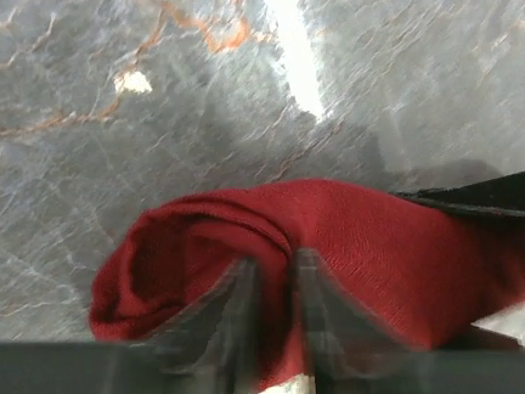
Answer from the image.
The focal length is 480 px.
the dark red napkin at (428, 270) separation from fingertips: 0.057 m.
